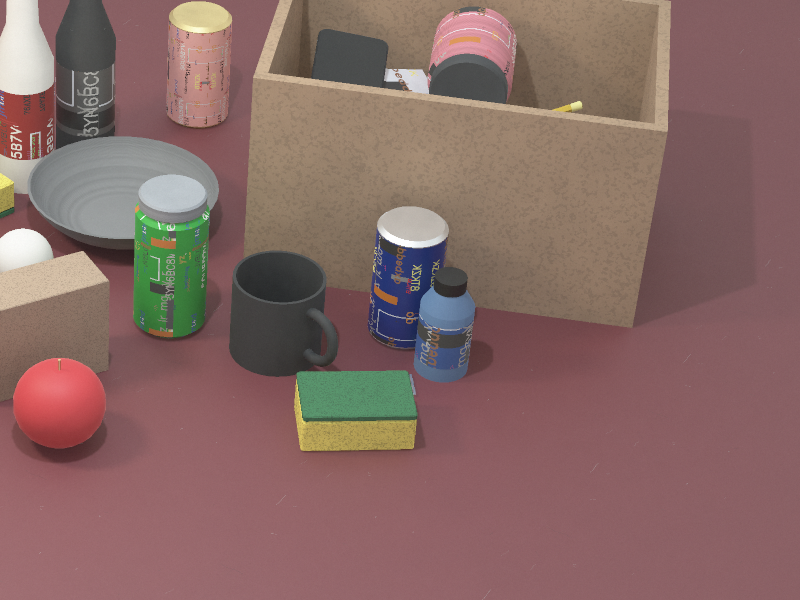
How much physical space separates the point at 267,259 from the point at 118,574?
0.38 meters

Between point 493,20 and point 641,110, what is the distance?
0.631ft

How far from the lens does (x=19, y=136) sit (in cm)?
218.2

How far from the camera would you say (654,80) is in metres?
2.10

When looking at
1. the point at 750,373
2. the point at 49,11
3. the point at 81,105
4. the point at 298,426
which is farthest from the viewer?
the point at 49,11

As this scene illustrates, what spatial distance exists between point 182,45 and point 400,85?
0.864 ft

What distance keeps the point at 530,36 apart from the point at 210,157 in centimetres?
35.9

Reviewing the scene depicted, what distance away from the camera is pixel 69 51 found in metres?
2.19

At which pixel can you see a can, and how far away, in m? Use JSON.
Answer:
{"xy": [198, 64], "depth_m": 2.302}

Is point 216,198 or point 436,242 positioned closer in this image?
point 436,242

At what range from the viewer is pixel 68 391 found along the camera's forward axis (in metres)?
1.86

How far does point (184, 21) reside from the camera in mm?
2289

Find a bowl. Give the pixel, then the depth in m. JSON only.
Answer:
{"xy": [107, 185], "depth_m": 2.233}

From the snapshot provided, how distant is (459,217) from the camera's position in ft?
6.79

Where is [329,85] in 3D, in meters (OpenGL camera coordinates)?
(-0.064, 0.196, -2.010)

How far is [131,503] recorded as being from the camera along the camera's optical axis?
6.073 ft

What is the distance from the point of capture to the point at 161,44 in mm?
2494

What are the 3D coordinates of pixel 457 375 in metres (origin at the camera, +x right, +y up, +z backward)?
(0.053, -0.069, -2.026)

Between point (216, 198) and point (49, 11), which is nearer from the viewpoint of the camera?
point (216, 198)
